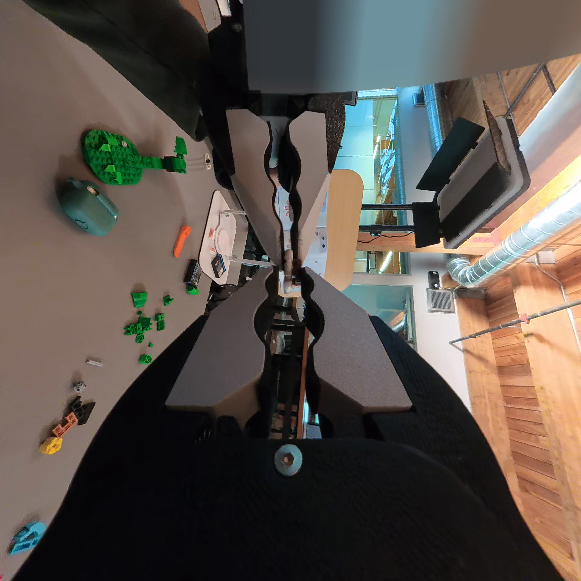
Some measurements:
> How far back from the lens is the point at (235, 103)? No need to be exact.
It's roughly 0.15 metres from the lens.
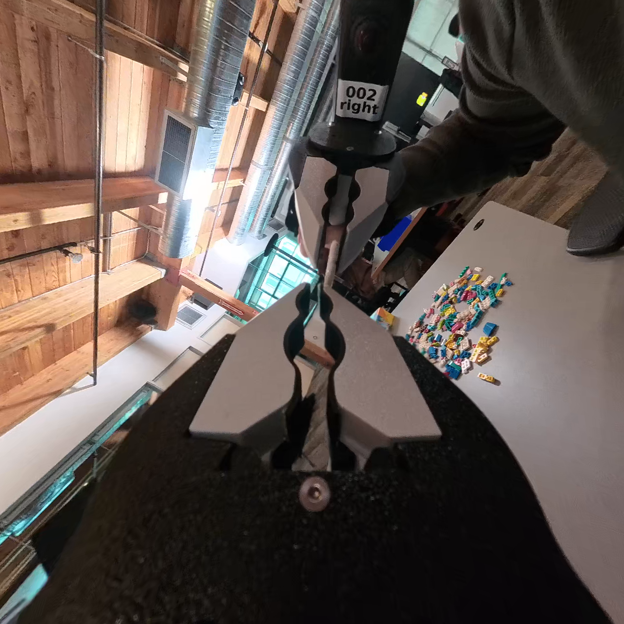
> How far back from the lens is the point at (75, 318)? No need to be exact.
It's roughly 2.85 metres from the lens.
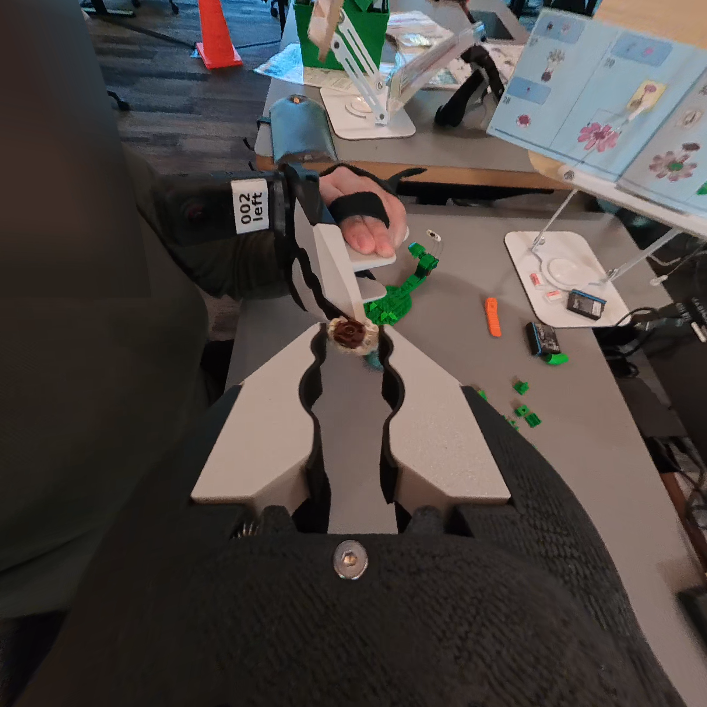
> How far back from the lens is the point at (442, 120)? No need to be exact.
It's roughly 0.62 metres from the lens.
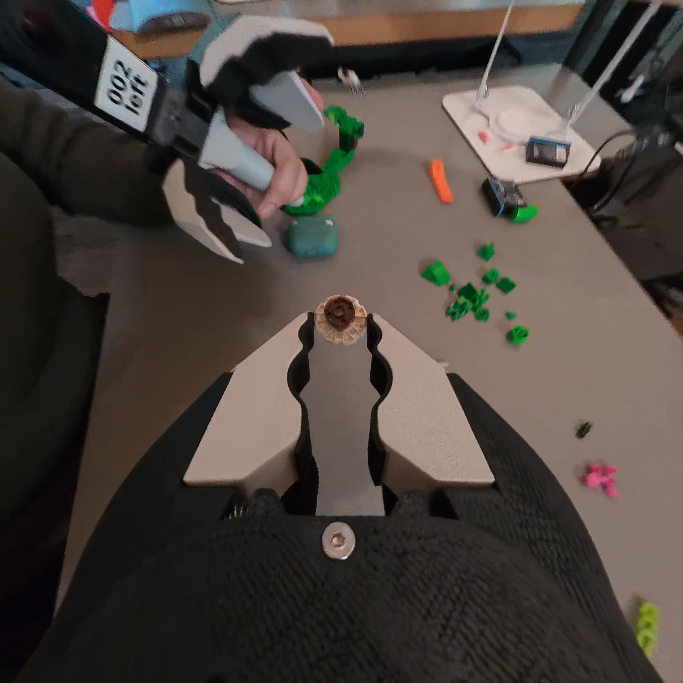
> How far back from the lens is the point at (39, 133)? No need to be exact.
It's roughly 0.27 metres from the lens.
